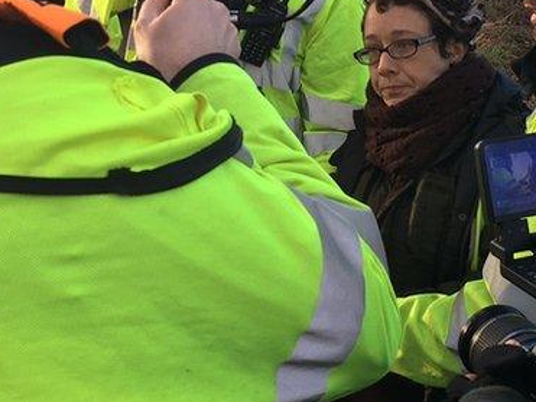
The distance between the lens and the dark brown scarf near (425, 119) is 71.8 inches.
